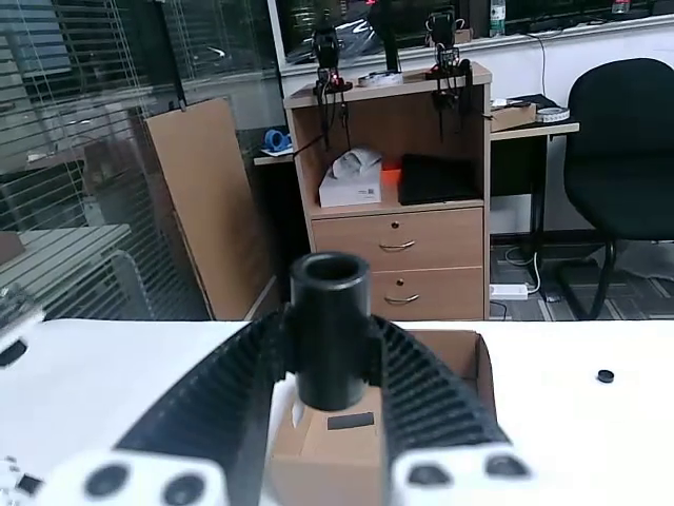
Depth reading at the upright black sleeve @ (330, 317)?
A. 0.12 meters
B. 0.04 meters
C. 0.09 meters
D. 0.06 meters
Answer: A.
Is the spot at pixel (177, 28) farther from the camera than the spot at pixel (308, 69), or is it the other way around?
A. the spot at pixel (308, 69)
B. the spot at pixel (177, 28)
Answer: A.
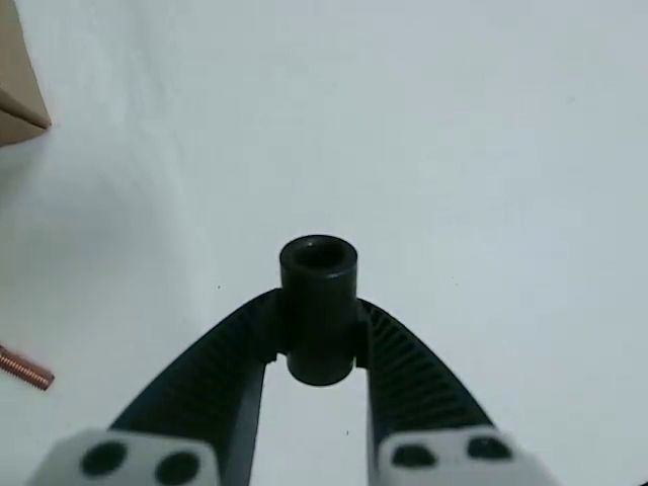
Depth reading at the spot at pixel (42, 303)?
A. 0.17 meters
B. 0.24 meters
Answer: B.
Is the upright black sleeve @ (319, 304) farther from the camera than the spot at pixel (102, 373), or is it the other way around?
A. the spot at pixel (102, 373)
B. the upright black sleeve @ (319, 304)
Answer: A.
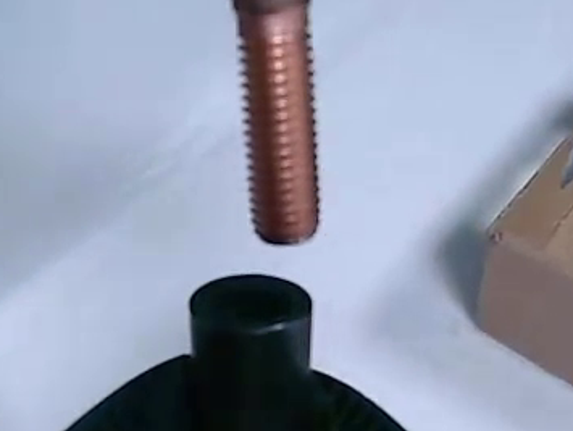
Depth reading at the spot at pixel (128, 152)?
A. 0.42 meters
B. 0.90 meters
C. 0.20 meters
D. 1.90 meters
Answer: A.
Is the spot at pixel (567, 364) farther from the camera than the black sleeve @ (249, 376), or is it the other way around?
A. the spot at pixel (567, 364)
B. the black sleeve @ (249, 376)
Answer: A.
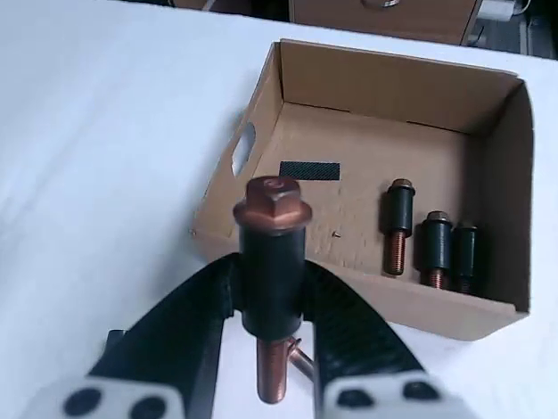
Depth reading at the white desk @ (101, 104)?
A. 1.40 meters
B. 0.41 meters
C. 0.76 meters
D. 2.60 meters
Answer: B.
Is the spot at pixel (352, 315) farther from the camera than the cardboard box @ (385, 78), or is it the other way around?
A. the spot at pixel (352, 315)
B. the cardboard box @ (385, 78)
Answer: B.
